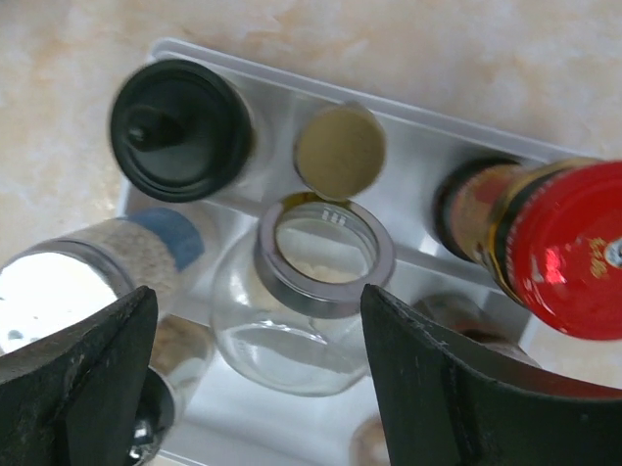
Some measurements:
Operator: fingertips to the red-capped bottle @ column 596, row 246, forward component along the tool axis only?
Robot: 1.1 centimeters.
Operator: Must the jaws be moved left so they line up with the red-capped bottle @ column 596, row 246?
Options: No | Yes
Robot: No
